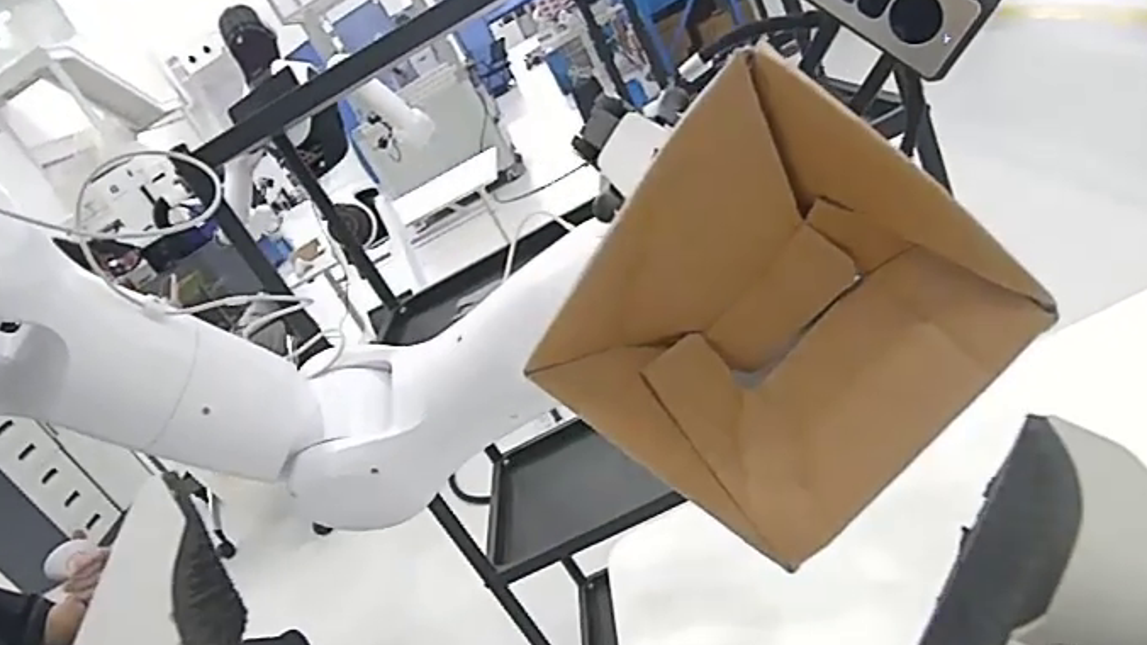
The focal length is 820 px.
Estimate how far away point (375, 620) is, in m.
1.835
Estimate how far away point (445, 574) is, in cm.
189.4
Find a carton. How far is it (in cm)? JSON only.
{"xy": [776, 309], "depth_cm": 19.8}
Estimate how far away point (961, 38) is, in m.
0.275
